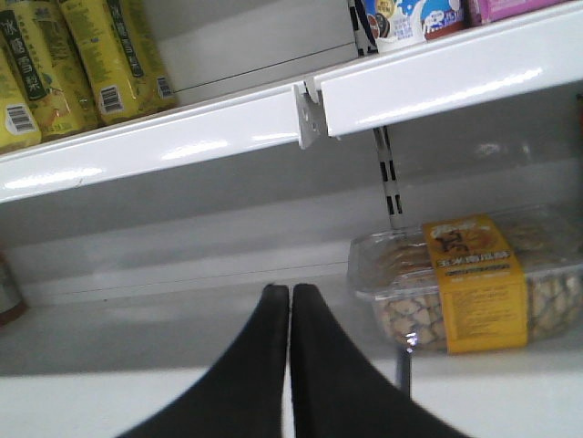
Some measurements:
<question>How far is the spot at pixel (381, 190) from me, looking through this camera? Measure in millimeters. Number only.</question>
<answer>624</answer>
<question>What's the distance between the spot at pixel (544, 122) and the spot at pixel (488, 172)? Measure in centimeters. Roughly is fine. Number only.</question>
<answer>9</answer>
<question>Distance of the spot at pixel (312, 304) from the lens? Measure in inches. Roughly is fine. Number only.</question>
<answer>4</answer>
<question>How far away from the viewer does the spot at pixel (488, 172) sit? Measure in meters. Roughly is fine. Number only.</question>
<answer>0.58</answer>
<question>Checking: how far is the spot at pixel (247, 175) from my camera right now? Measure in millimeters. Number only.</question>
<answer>670</answer>
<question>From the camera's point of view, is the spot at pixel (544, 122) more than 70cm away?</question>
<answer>Nope.</answer>
